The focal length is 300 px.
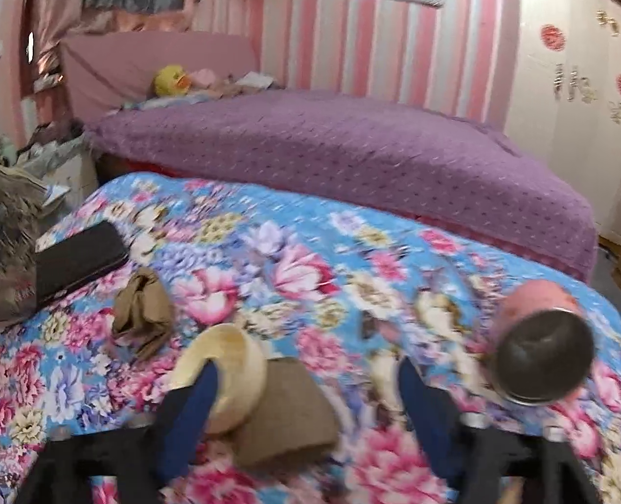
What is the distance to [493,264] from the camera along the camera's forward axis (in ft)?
0.856

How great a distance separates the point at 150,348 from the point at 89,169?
139.0 cm

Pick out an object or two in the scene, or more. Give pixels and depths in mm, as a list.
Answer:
- paper cup [232, 380]: 130 mm
- floral tablecloth [306, 262]: 251 mm
- purple bed [330, 155]: 825 mm
- pink metal mug [540, 345]: 171 mm
- crumpled brown paper [142, 311]: 164 mm

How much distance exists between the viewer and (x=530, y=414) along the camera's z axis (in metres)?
0.141

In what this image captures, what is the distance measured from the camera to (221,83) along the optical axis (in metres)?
1.964

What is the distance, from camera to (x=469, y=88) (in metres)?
2.082

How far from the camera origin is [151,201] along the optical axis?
0.330 metres

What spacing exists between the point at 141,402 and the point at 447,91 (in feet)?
9.314

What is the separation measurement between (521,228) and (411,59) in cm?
215.5

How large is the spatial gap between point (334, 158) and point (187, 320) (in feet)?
2.362

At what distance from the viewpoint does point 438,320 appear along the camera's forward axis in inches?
8.23

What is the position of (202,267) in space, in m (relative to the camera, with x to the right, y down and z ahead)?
(-0.090, 0.012, 0.242)

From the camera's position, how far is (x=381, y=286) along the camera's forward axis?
9.21 inches

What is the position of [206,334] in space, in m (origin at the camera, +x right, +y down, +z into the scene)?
(-0.060, 0.047, 0.162)

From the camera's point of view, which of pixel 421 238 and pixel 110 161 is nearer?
pixel 421 238

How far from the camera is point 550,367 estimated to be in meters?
0.155

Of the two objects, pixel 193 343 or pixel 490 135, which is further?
pixel 490 135

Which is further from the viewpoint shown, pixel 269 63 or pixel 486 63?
pixel 269 63
